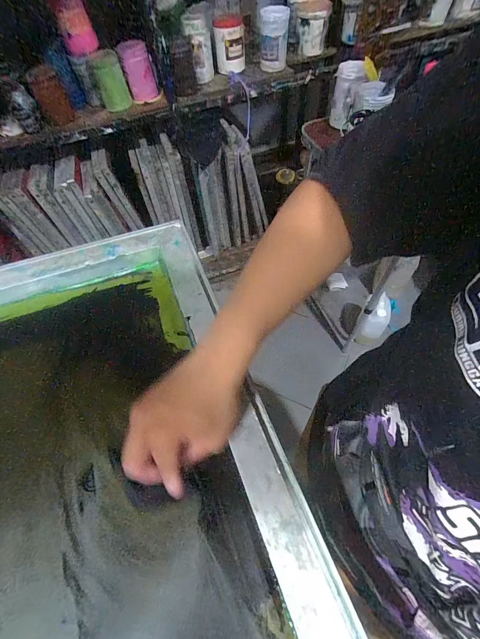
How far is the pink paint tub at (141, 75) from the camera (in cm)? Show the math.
Edge pixels: (128, 40), (149, 103)
Real span ~ 22.2 cm
Span in pixels = sqrt((149 - 128)**2 + (103 - 40)**2) = 66 px
Focal length ~ 300 px
Depth = focal length * real span / span in pixels = 300 * 22.2 / 66 = 100.9 cm
